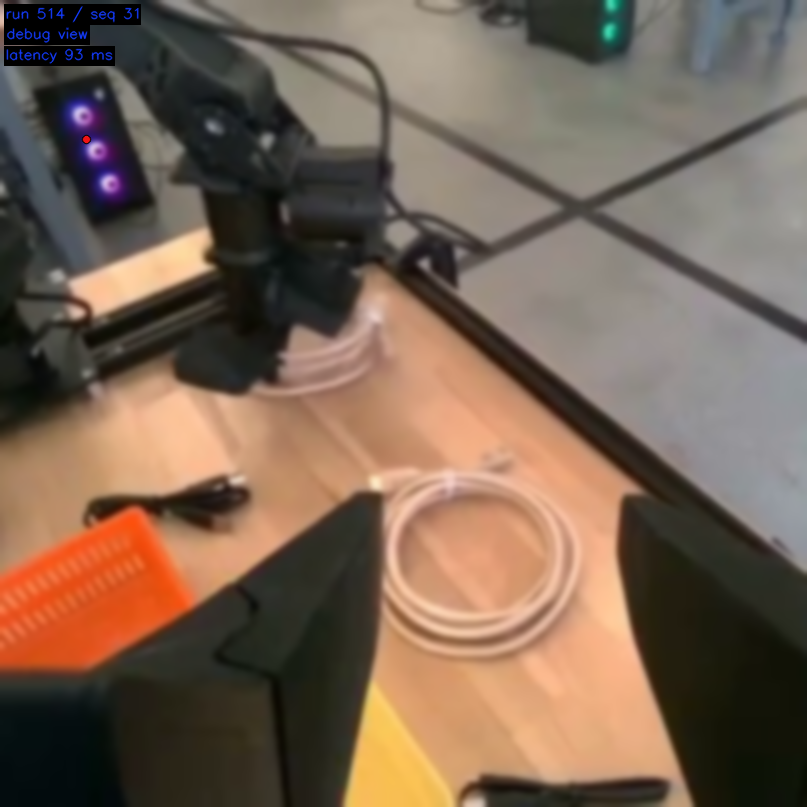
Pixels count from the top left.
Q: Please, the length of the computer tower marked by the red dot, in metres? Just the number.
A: 0.47
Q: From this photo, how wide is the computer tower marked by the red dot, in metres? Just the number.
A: 0.23
